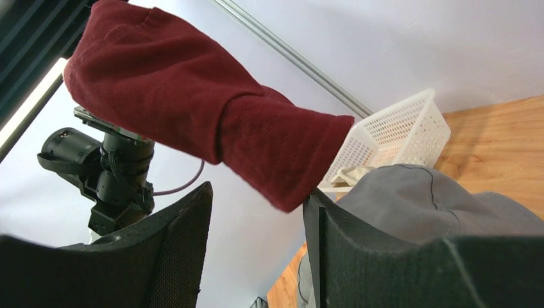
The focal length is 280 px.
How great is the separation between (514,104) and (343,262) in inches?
24.13

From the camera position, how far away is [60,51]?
93.62 inches

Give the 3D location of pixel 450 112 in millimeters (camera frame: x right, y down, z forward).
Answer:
(433, -95, 655)

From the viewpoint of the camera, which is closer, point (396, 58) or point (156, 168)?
point (396, 58)

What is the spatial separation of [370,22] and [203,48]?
20.80 inches

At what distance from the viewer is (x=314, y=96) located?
956mm

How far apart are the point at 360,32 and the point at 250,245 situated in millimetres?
719

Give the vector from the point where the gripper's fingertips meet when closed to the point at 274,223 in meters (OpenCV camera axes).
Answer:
(0.025, 0.224, 0.793)

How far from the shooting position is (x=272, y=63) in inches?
37.10

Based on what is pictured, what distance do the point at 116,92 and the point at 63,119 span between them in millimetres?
926

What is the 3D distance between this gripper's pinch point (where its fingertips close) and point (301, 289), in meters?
0.120

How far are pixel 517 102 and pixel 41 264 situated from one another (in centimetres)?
66.8

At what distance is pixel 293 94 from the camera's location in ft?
3.114

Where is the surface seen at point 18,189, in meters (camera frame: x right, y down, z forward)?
(-0.791, 0.118, 0.862)

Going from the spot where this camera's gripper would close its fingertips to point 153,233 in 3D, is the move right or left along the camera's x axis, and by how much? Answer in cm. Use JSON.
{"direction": "left", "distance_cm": 2.7}

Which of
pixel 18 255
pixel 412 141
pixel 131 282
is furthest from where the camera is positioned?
pixel 412 141

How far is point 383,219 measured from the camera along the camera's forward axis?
17.3 centimetres

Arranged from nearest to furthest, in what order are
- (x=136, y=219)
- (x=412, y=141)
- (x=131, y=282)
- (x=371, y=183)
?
(x=131, y=282) → (x=371, y=183) → (x=136, y=219) → (x=412, y=141)

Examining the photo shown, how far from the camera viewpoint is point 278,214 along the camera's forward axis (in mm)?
943

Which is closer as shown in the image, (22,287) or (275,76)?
(22,287)

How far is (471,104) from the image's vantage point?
586 mm

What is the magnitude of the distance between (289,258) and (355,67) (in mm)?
652

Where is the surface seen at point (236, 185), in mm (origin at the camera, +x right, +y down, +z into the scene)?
(-111, 111, 930)

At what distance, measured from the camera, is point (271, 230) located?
94.1cm

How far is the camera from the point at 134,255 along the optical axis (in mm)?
63

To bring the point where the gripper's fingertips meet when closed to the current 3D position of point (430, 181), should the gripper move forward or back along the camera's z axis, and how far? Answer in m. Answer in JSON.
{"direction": "forward", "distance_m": 0.049}

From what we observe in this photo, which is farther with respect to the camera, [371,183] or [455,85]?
[455,85]
